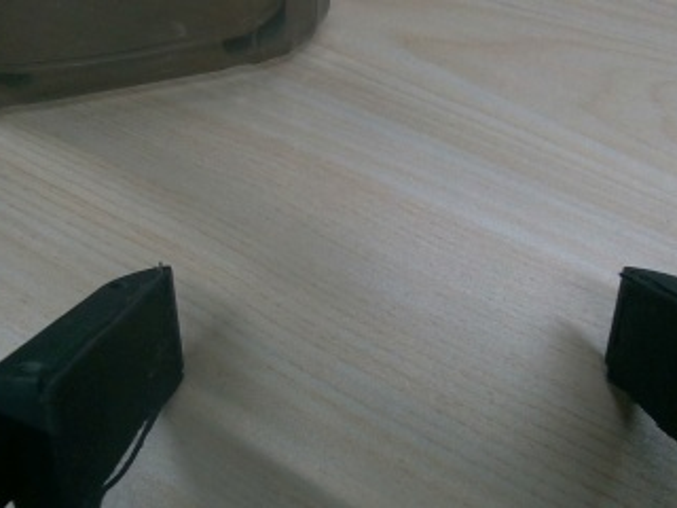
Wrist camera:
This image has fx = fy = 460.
Calculate the distance from the counter seen at 434,212 to pixel 561,24. A rough figure will do. Spell it out.
Eighty-six millimetres.
Calculate the distance from pixel 204,77 to pixel 20,216. A rough figure will do. Spell it out.
Sixty-two millimetres.
Calculate the distance from pixel 140,424 to pixel 627,200. A rough figure will do. Spell it out.
One hundred twenty millimetres.
Calculate the distance from pixel 570,259 to pixel 85,176. A rough figure will do. Spell it out.
One hundred twenty-three millimetres.
Please report how much more distance separates the camera from pixel 204,77 than from pixel 140,424. A rough figure will do. Spell it out.
Sixty-three millimetres.
